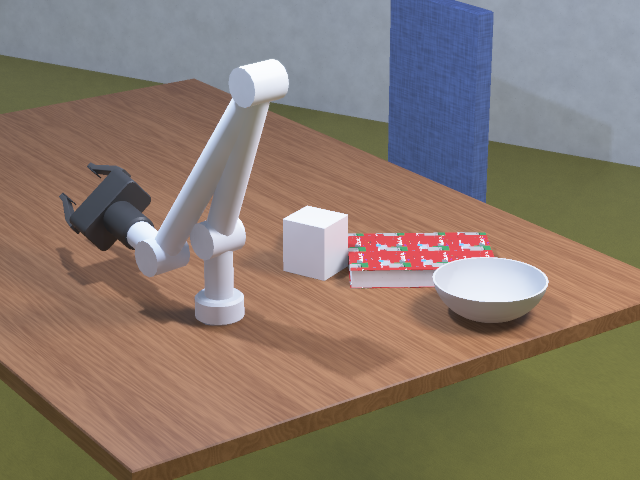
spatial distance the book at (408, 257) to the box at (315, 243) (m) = 0.14
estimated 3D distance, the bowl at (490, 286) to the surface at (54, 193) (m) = 0.83
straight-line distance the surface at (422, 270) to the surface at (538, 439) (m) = 0.95
